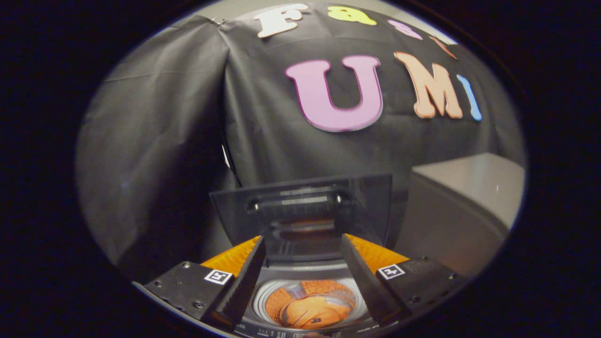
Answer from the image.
between point (335, 143) and point (239, 216) which is further from camera
Answer in a sentence.
Comparing point (335, 143) with point (239, 216), the object at greater depth is point (335, 143).
At what distance from the camera does the washing machine lid at (301, 207) appear, in m? Answer in a sentence.
The range from the camera to the washing machine lid at (301, 207) is 0.28 meters.
I'm wondering how far point (237, 165) is from point (335, 143). Measure in m. Answer in a sentence.
A string stretched from point (335, 143) to point (237, 165) would measure 0.36 meters.
Please tell me the depth of point (237, 165) as seen from the camera. Measure in m. Answer in a sentence.
From the lens, point (237, 165) is about 0.53 meters away.
Could you estimate how far point (244, 121) is from the camera, in m? Answer in a sentence.
By my estimate, point (244, 121) is 0.48 meters from the camera.
Which one is more in the foreground, point (271, 232) or point (342, 79)? Answer in a sentence.
Between point (342, 79) and point (271, 232), the nearer to the camera turns out to be point (271, 232).
How much distance separates the camera from point (412, 129), in m? Answer in a sentence.
From where the picture was taken, point (412, 129) is about 0.41 meters away.
